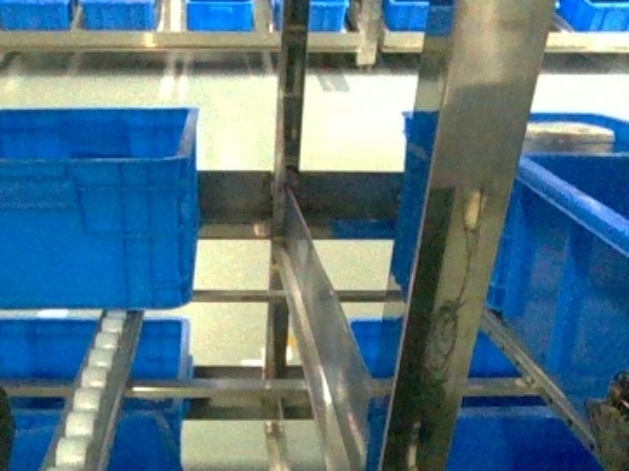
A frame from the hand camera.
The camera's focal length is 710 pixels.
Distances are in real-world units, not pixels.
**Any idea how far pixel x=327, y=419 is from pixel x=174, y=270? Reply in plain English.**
roughly 0.220 m

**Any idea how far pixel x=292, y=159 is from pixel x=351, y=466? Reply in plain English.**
roughly 0.634 m

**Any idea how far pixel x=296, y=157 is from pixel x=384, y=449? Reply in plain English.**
roughly 0.744 m

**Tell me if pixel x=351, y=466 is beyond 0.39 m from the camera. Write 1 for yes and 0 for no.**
1

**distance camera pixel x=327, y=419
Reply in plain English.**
Somewhere near 0.639 m.

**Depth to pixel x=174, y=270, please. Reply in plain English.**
It's about 0.717 m away.

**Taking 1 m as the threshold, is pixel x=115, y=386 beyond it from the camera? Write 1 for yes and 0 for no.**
0

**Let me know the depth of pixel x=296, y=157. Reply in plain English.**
Depth: 1.084 m.

